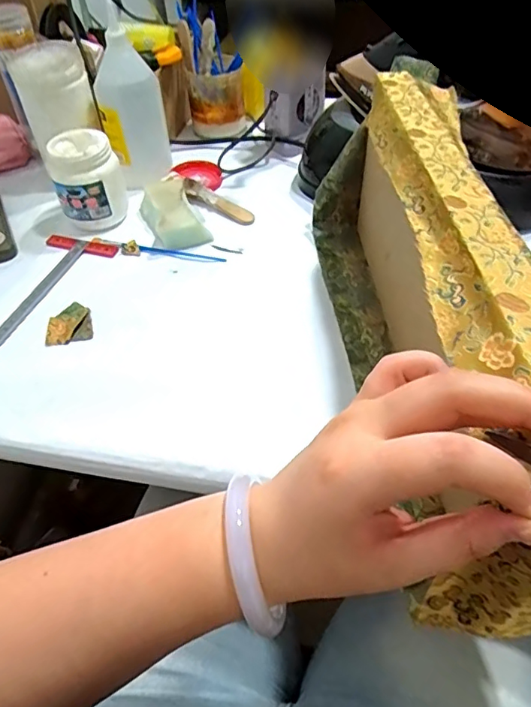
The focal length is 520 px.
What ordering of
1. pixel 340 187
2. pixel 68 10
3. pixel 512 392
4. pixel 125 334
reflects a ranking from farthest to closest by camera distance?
1. pixel 68 10
2. pixel 340 187
3. pixel 125 334
4. pixel 512 392

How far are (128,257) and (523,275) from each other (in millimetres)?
426

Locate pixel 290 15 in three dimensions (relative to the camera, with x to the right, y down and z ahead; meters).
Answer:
(0.031, -0.421, 0.652)

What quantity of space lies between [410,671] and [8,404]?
0.40m

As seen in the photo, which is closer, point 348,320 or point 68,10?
point 348,320

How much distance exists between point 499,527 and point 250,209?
518mm

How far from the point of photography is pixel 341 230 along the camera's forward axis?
0.60 metres

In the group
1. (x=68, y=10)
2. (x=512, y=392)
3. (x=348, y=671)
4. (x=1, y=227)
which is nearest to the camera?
(x=512, y=392)

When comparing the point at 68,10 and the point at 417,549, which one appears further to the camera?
the point at 68,10

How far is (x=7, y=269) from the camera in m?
0.58

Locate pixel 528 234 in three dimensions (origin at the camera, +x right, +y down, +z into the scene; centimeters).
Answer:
(30.0, -13.6, 59.3)

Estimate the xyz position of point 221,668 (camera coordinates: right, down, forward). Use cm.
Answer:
(-3.8, 27.4, 44.5)

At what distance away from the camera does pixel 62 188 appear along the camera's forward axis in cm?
57.2

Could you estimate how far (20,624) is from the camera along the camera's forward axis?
26.0 centimetres

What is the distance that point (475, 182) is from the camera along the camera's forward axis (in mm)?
355

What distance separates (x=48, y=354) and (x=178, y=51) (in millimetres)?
476

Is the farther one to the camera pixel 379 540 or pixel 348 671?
pixel 348 671

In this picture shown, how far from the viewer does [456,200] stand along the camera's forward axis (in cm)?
33.9

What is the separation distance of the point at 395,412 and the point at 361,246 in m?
0.40

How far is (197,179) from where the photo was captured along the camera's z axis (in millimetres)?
684

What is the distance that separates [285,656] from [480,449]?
1.284 feet

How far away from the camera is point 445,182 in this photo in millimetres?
354

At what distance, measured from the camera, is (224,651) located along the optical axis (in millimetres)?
462
